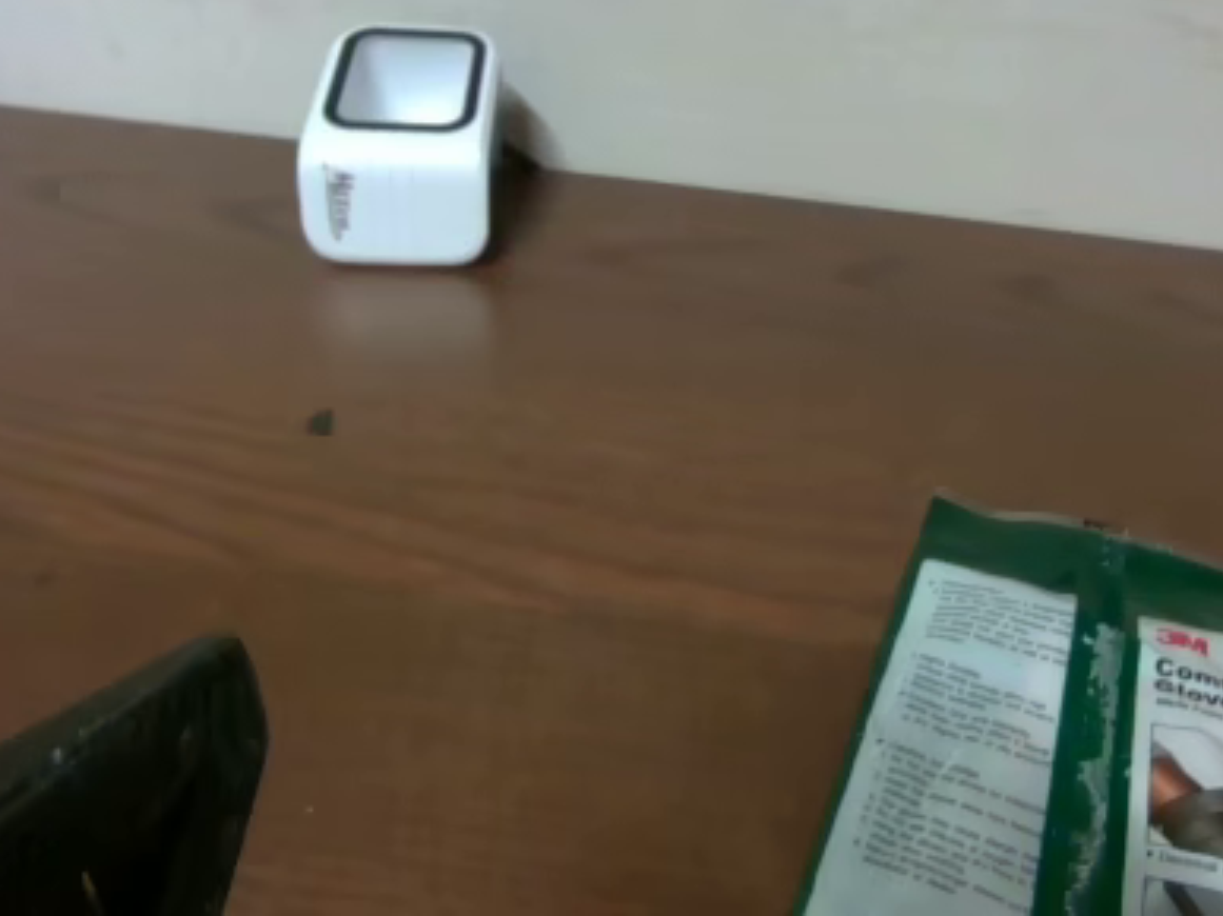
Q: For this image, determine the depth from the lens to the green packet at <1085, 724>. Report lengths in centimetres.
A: Measured from the camera, the green packet at <1085, 724> is 28.2 cm away.
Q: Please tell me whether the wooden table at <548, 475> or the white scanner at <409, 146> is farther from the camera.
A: Between the wooden table at <548, 475> and the white scanner at <409, 146>, the object deeper in the scene is the white scanner.
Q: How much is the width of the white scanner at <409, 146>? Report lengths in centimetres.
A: The white scanner at <409, 146> is approximately 8.7 cm in width.
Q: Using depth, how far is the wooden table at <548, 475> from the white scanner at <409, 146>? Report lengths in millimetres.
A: As the crow flies, the wooden table at <548, 475> to the white scanner at <409, 146> is 186 mm.
